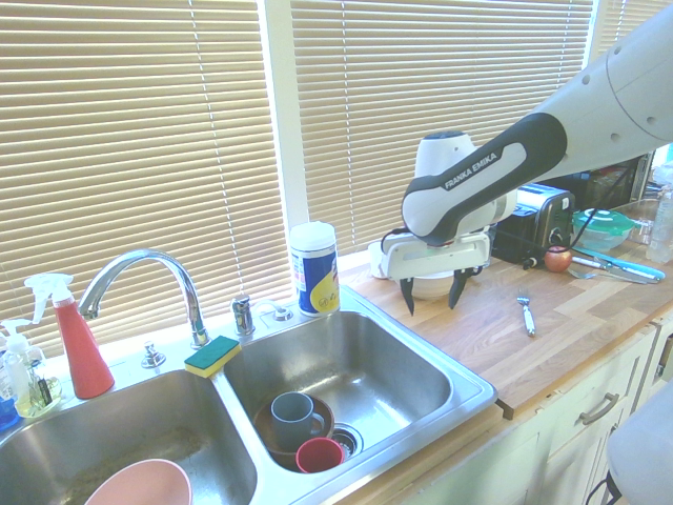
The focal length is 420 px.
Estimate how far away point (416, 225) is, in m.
0.581
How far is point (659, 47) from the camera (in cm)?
35.5
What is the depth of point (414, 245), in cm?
73.3
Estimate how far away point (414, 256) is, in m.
0.747
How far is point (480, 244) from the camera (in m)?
0.760
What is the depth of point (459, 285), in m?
0.806
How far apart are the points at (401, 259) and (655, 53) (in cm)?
45.5
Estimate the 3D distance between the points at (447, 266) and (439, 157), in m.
0.218
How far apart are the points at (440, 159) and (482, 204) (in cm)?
16.4
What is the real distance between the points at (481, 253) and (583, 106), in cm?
39.0
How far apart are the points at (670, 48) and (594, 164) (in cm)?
11.9
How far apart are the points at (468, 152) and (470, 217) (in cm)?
11.8
